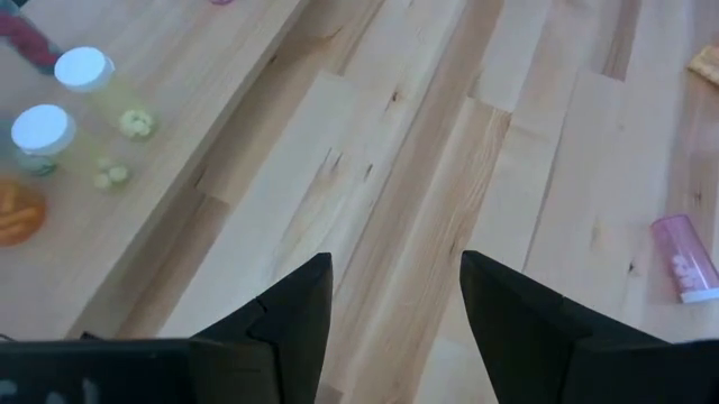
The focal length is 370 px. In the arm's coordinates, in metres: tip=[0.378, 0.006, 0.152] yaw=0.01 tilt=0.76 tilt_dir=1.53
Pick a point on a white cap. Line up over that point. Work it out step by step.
White cap: at (43, 127)
Where the gripper would land: (366, 323)
Error right in the image ≈ -0.169 m
Error up in the image ≈ 0.083 m
Image right, in the arm's axes = (cos(yaw), sin(yaw)) = (cos(0.01), sin(0.01)) = (1.000, 0.010)
Image up, in the arm's axes = (-sin(yaw), cos(yaw)) = (-0.010, 1.000)
Move = error right × image right + error up × image up = -0.169 × (1.000, 0.010) + 0.083 × (-0.010, 1.000) = (-0.170, 0.081) m
New position = tip + move = (0.378, 0.006) + (-0.170, 0.081) = (0.208, 0.087) m
Distance to move = √((-0.170)² + 0.081²) = 0.188 m
Lined up already (within 0.02 m)? 0.188 ≥ 0.02, so no
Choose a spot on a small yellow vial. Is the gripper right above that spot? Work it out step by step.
Small yellow vial: at (85, 74)
Where the gripper would land: (366, 323)
Error right in the image ≈ -0.158 m
Error up in the image ≈ 0.117 m
Image right, in the arm's axes = (cos(yaw), sin(yaw)) = (cos(0.01), sin(0.01)) = (1.000, 0.010)
Image up, in the arm's axes = (-sin(yaw), cos(yaw)) = (-0.010, 1.000)
Move = error right × image right + error up × image up = -0.158 × (1.000, 0.010) + 0.117 × (-0.010, 1.000) = (-0.159, 0.115) m
New position = tip + move = (0.378, 0.006) + (-0.159, 0.115) = (0.219, 0.121) m
Distance to move = √((-0.159)² + 0.115²) = 0.196 m
Lined up (within 0.02 m)? 0.196 ≥ 0.02, so no
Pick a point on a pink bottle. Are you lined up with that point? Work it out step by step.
Pink bottle: at (677, 240)
Where the gripper would land: (366, 323)
Error right in the image ≈ 0.244 m
Error up in the image ≈ 0.062 m
Image right, in the arm's axes = (cos(yaw), sin(yaw)) = (cos(0.01), sin(0.01)) = (1.000, 0.010)
Image up, in the arm's axes = (-sin(yaw), cos(yaw)) = (-0.010, 1.000)
Move = error right × image right + error up × image up = 0.244 × (1.000, 0.010) + 0.062 × (-0.010, 1.000) = (0.243, 0.064) m
New position = tip + move = (0.378, 0.006) + (0.243, 0.064) = (0.621, 0.070) m
Distance to move = √(0.243² + 0.064²) = 0.251 m
Lined up (within 0.02 m)? 0.251 ≥ 0.02, so no
